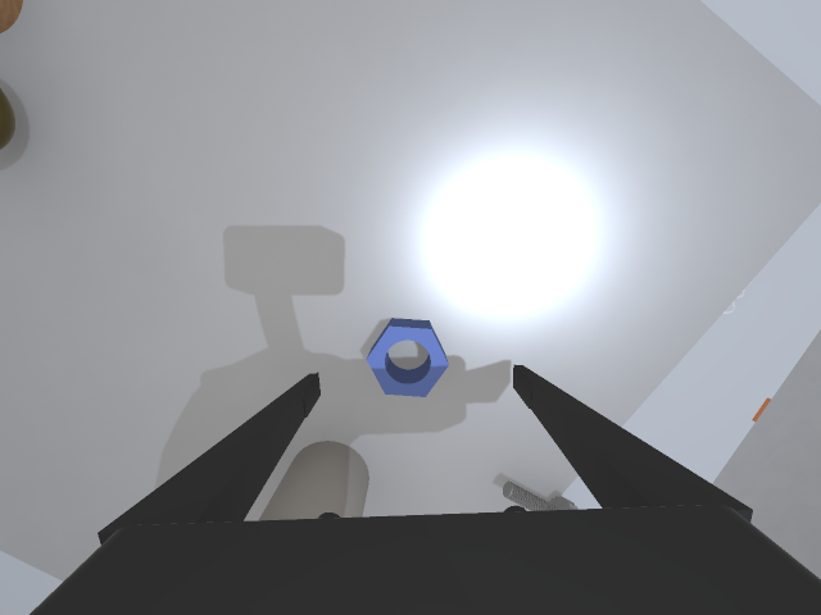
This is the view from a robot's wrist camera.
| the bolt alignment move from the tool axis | Right 60 mm; down 64 mm. |
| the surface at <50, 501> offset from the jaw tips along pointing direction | 9 mm. |
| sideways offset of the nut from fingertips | Left 4 mm. |
